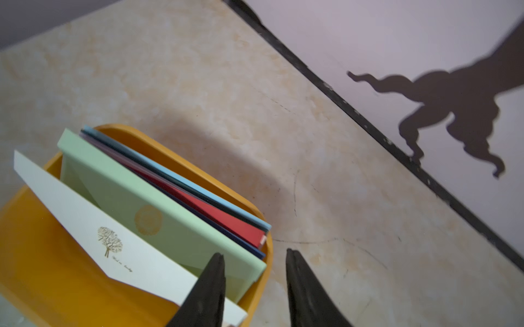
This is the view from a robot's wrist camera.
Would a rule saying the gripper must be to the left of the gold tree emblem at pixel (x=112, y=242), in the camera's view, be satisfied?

No.

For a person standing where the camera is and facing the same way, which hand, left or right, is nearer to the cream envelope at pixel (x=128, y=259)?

Left.

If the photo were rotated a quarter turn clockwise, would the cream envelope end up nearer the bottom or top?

Top.

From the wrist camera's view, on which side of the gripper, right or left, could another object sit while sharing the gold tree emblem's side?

Left.

